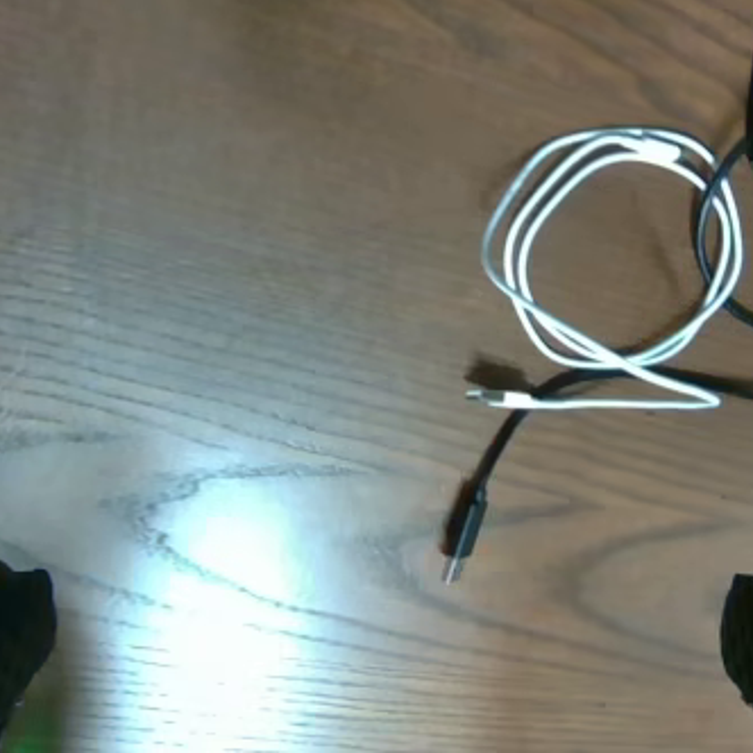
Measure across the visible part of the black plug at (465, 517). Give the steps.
Actual size ≈ 5.0 cm
Endpoints: (443, 579), (479, 481)
Size in the image = sqrt((479 - 443)^2 + (579 - 481)^2) = 104 px
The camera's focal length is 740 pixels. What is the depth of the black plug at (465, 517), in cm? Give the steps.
Depth = focal length * actual size / size in the image = 740 * 5.0 / 104 = 35.6 cm
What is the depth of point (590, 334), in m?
0.332
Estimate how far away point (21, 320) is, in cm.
28.0
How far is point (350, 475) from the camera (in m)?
0.326
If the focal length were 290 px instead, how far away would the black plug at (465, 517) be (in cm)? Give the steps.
Depth = focal length * actual size / size in the image = 290 * 5.0 / 104 = 13.9 cm
